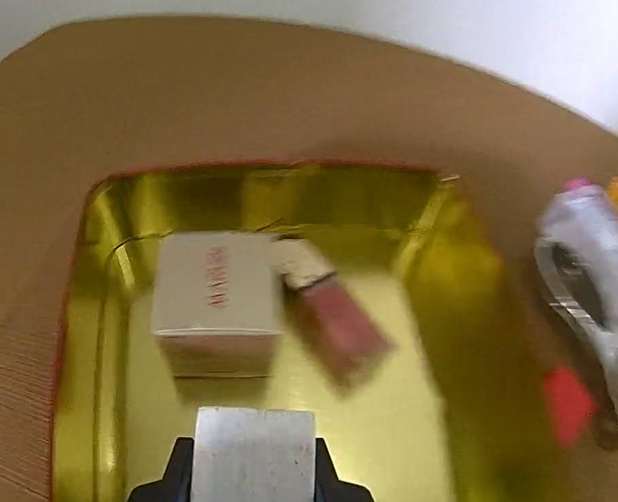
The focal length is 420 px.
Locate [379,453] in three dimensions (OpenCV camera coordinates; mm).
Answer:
(36, 95, 183)

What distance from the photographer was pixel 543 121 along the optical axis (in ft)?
1.27

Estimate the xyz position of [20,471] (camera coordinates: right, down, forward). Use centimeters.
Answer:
(-15.1, 11.0, 15.9)

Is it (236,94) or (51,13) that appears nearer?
(236,94)

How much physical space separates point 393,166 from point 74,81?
33.4 cm

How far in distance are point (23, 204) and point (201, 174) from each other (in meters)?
0.17

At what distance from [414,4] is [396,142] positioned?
0.22m

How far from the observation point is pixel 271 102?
33.8cm

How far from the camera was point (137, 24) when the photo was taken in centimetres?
43.4

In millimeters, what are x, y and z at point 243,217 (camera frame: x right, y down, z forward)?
(-35, -18, 225)

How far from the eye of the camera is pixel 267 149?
303 millimetres

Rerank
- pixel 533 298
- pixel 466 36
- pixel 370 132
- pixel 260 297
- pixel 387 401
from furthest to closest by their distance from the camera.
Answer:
pixel 466 36
pixel 370 132
pixel 533 298
pixel 387 401
pixel 260 297

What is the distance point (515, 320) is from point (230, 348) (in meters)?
0.14

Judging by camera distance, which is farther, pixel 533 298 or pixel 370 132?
pixel 370 132

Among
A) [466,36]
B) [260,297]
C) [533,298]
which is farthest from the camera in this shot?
[466,36]

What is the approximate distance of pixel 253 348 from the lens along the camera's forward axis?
0.16 m

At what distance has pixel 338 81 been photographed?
368 millimetres

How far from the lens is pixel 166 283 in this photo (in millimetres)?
159

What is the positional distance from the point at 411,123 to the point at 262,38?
191 mm

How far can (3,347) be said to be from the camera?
0.20 metres

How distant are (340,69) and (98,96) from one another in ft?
0.74

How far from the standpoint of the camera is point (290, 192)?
0.22 m

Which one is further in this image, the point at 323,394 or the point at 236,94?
the point at 236,94
